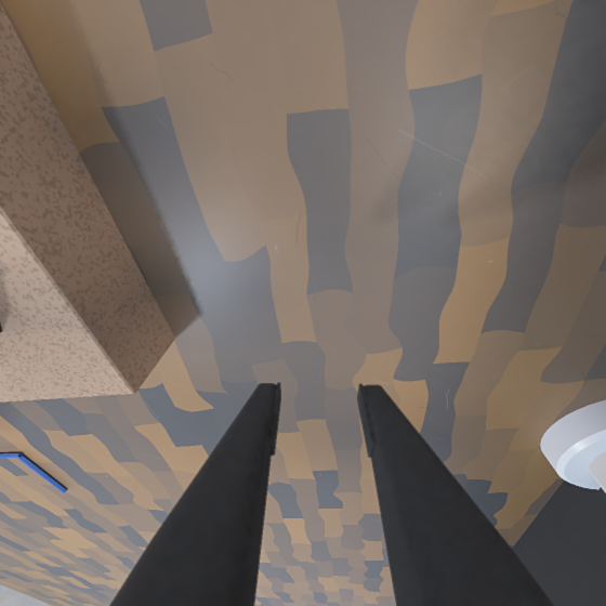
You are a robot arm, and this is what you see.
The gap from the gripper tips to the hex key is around 37.8 cm.
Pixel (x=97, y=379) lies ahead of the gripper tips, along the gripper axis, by 3.3 cm.
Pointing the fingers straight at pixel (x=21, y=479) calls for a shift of 33.3 cm to the left and 26.1 cm down.
